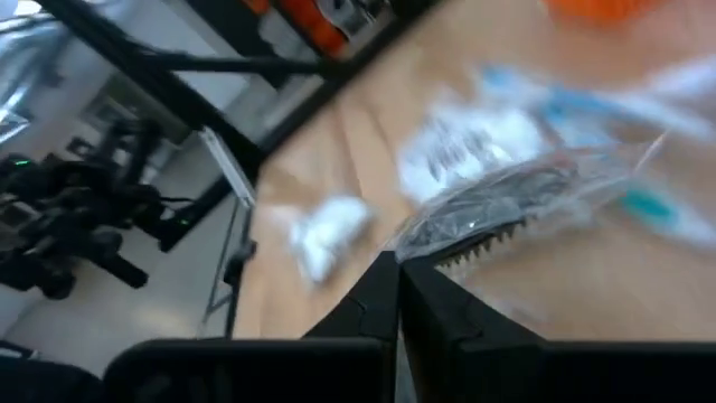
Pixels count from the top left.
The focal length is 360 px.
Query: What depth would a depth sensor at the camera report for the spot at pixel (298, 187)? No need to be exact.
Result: 47 cm.
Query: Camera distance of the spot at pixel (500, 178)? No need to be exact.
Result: 13 cm.
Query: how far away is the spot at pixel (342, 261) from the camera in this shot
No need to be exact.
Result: 31 cm.
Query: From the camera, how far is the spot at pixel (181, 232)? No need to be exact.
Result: 71 cm.
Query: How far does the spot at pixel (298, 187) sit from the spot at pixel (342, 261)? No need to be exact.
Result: 19 cm.
